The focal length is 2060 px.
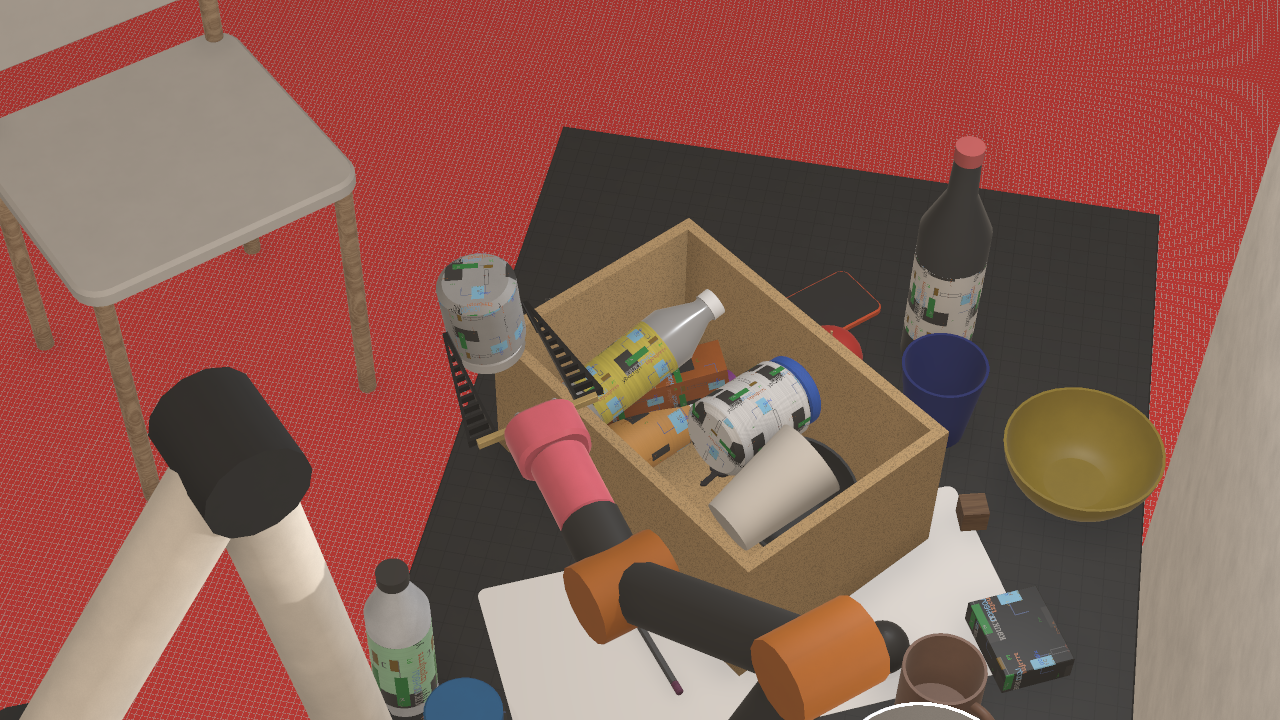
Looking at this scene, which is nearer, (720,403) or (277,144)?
(720,403)

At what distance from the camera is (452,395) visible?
329.3 centimetres

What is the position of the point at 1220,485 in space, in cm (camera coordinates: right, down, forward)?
(65.2, 14.1, 231.6)

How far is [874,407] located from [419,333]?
4.820 ft

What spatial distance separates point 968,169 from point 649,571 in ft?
2.107

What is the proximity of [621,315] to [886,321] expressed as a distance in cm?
32.5

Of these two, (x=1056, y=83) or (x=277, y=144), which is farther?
(x=1056, y=83)

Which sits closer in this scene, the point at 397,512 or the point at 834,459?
the point at 834,459

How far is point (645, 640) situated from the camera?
201.2 cm

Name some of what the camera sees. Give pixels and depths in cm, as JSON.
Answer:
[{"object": "jar", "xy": [482, 312], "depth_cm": 181.0}]

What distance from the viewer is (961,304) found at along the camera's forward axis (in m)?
2.176

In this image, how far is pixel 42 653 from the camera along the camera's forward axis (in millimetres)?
2957

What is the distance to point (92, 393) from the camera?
3.286 metres

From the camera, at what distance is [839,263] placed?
7.768 ft

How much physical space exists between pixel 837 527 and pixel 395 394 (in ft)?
4.841

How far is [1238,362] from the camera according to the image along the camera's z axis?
91.68 inches

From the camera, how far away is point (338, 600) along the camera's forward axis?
1.491 m

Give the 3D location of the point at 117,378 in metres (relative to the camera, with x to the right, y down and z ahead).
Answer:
(-0.742, 0.026, 2.931)
